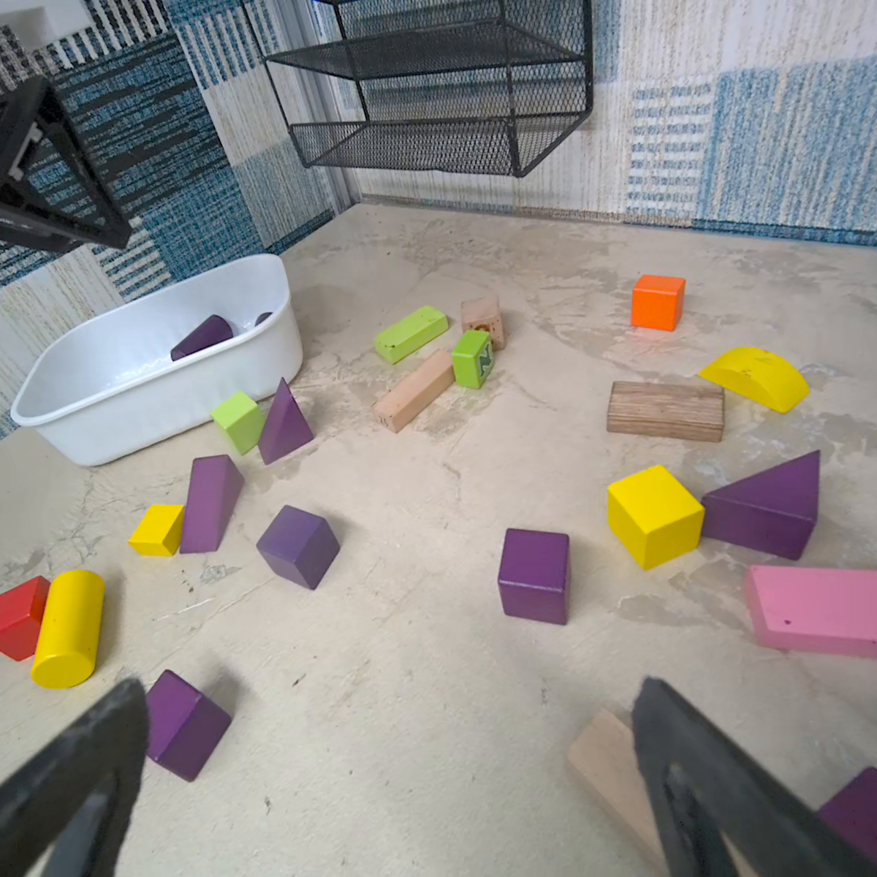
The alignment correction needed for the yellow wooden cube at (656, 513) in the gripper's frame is 121 millimeters to the right and 45 millimeters down.
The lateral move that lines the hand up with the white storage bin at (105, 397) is 223 millimeters to the left.
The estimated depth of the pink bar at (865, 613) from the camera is 192 millimeters.
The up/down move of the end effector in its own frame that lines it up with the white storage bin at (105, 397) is 56 millimeters down.
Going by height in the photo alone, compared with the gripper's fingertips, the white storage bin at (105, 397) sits higher.
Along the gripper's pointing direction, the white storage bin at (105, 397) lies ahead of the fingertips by 285 millimeters.
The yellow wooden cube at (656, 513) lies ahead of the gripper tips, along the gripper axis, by 128 millimeters.
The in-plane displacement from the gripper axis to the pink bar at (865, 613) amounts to 184 millimeters to the right and 56 millimeters down.
